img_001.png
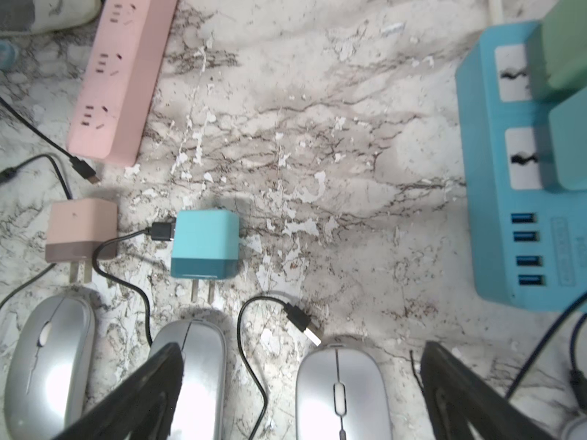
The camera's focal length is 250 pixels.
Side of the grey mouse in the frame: left.
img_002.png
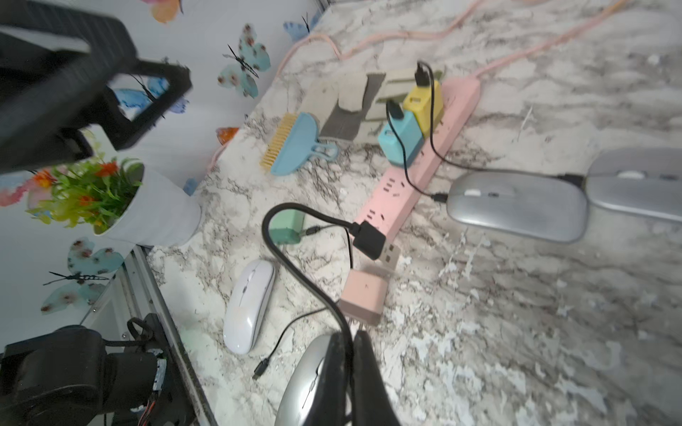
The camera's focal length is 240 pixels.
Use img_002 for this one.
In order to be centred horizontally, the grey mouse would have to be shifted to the left.
